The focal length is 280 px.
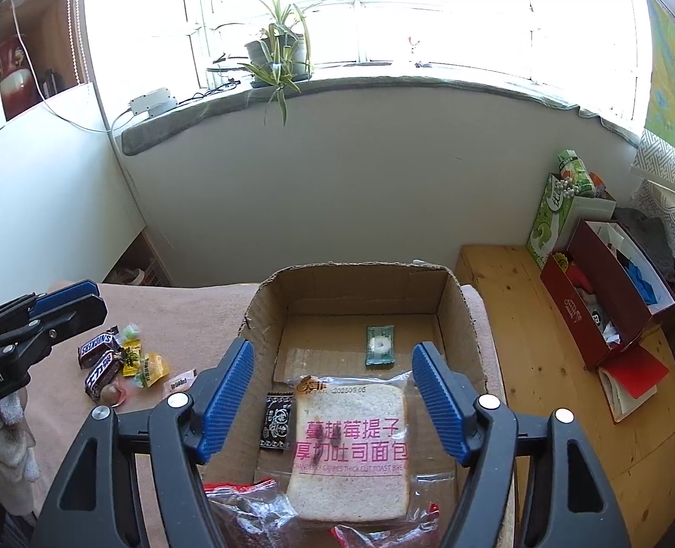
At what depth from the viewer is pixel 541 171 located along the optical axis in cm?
55.2

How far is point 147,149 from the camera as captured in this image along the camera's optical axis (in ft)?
1.897

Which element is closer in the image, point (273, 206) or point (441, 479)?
point (441, 479)

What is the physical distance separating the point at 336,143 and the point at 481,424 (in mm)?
605

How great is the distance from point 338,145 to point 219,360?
501 mm

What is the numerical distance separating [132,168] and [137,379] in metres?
0.682

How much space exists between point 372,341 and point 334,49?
128.4cm

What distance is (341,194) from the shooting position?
66.1 cm

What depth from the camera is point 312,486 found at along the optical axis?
143 mm

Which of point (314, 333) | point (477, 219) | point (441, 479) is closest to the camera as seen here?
point (441, 479)

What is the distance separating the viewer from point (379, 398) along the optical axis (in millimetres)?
174

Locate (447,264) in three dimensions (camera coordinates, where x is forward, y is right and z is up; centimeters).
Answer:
(79.3, 32.2, 2.7)

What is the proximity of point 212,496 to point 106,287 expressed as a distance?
1.363 feet

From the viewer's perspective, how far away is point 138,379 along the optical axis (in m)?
0.230

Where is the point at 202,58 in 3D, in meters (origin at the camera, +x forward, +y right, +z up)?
(0.941, -0.634, 1.029)

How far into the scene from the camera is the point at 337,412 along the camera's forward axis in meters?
0.175

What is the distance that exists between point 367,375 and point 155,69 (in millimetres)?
1217

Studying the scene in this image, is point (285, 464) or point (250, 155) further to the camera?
point (250, 155)

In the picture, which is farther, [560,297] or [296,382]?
[560,297]

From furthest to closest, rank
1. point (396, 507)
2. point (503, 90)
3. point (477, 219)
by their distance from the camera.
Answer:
point (477, 219) → point (503, 90) → point (396, 507)

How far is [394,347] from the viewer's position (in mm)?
252

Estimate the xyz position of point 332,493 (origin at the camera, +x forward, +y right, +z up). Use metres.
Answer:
(0.138, -0.002, -0.138)

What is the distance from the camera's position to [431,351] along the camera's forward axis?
0.102m
